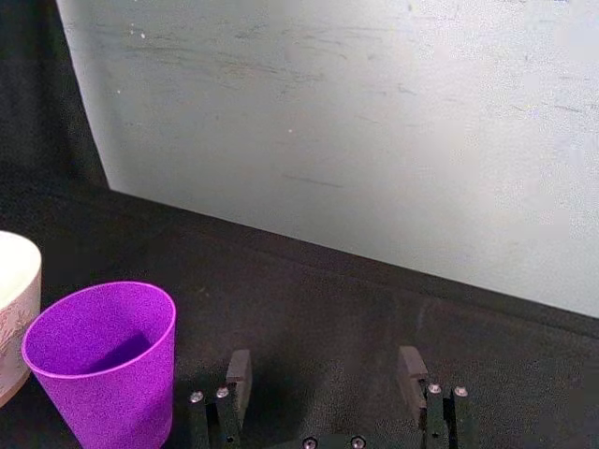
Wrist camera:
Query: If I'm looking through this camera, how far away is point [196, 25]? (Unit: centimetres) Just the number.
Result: 66.8
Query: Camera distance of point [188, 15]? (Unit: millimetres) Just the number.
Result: 665
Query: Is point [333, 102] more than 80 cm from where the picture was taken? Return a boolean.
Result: False
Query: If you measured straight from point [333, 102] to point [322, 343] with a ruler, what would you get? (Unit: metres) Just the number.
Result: 0.461
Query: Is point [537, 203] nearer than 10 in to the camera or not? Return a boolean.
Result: False
